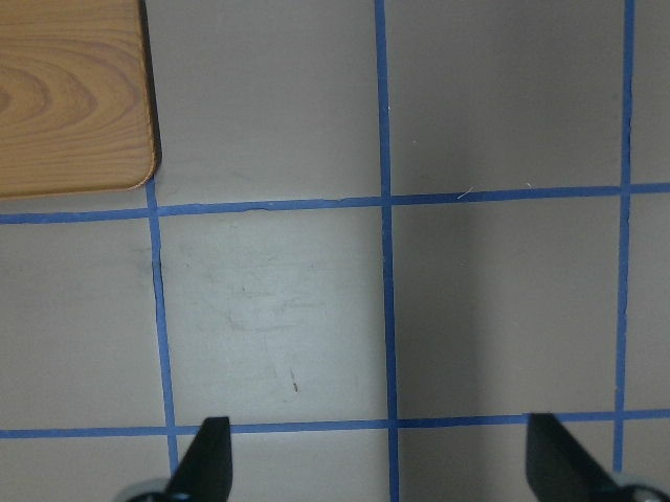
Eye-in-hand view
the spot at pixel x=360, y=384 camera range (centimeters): 51.8
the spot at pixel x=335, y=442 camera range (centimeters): 52.6
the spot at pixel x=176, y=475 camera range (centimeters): 11.4
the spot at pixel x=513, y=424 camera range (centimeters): 51.9
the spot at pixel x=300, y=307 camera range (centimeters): 51.0
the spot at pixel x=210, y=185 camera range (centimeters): 49.8
